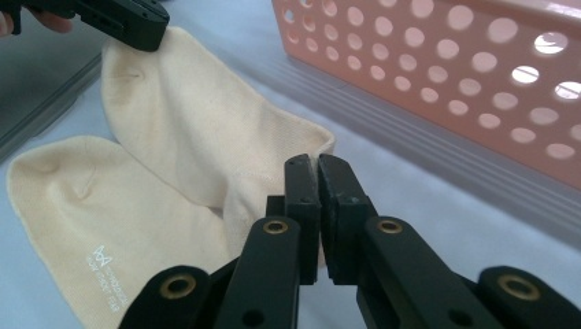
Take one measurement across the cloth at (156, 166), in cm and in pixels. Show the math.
Actual size ≈ 14.8 cm
Endpoints: (54, 279), (238, 77)
Size in the image = √((238 - 54)² + (279 - 77)²) = 273 px
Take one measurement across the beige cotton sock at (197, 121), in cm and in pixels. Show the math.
Actual size ≈ 7.6 cm
Endpoints: (152, 172), (237, 77)
Size in the image = √((237 - 152)² + (172 - 77)²) = 127 px
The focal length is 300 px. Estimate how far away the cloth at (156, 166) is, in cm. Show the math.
Distance = focal length · actual size / size in the image = 300 · 14.8 / 273 = 16.3 cm
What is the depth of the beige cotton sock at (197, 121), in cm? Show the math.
Distance = focal length · actual size / size in the image = 300 · 7.6 / 127 = 18.0 cm
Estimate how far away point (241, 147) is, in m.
0.154
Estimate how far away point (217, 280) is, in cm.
6.1
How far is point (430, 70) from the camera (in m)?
0.140
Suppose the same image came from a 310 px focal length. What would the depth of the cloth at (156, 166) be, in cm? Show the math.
Distance = focal length · actual size / size in the image = 310 · 14.8 / 273 = 16.8 cm
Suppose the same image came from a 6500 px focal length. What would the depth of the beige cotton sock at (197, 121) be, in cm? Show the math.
Distance = focal length · actual size / size in the image = 6500 · 7.6 / 127 = 389.0 cm
